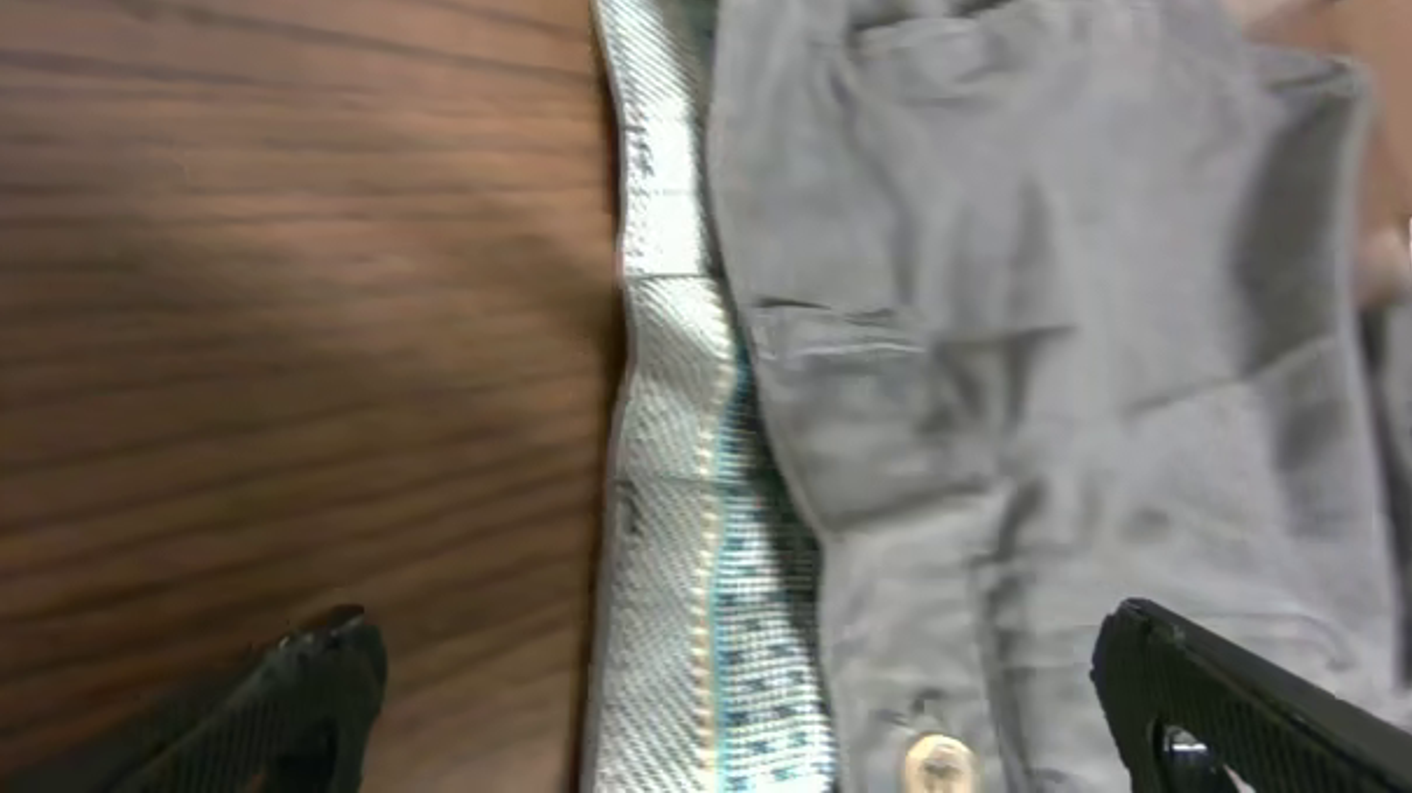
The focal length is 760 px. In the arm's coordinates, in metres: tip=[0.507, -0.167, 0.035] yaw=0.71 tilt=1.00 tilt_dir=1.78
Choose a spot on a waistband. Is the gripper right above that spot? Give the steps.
Waistband: pixel (691, 535)
Spot straight below the gripper: (598, 648)
Offset right in the picture ≈ 0.015 m
Offset up in the picture ≈ 0.020 m
Picture right, in the arm's axes = (cos(yaw), sin(yaw)) = (cos(0.71), sin(0.71)) = (0.758, 0.652)
Picture up, in the arm's axes = (-sin(yaw), cos(yaw)) = (-0.652, 0.758)
Move = offset right * picture right + offset up * picture up = 0.015 * (0.758, 0.652) + 0.020 * (-0.652, 0.758) = (-0.002, 0.025) m
Target = tip + move = (0.507, -0.167) + (-0.002, 0.025) = (0.505, -0.142) m
Distance to move = sqrt((-0.002)^2 + 0.025^2) = 0.025 m
Lined up (within 0.02 m)? 0.025 >= 0.02, so no
